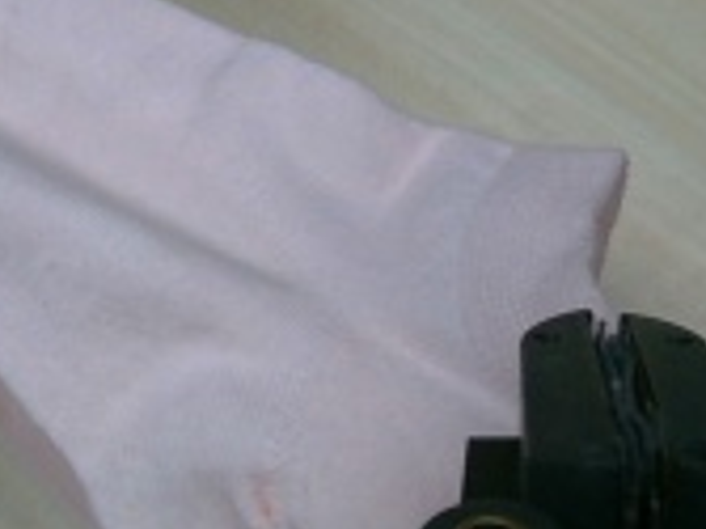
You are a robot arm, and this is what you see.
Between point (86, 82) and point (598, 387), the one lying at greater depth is point (86, 82).
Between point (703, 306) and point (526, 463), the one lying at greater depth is point (703, 306).
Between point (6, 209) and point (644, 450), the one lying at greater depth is point (6, 209).
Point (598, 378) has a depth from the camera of 8.4cm.
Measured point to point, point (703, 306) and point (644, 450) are 12.4cm apart.
